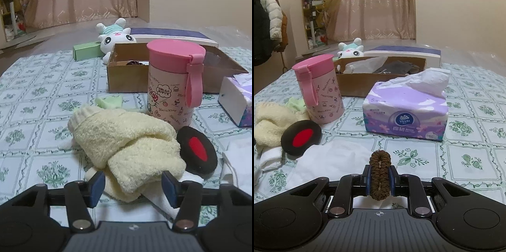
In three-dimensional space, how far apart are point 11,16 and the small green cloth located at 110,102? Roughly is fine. Around 164 centimetres.
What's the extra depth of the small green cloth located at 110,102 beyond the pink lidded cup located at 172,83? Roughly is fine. Around 11 centimetres.
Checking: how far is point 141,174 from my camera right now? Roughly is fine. Around 16 centimetres.
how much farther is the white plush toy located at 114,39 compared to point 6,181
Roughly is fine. Around 30 centimetres.
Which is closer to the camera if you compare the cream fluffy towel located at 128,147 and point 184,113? The cream fluffy towel located at 128,147.
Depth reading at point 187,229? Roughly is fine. Around 5 centimetres.
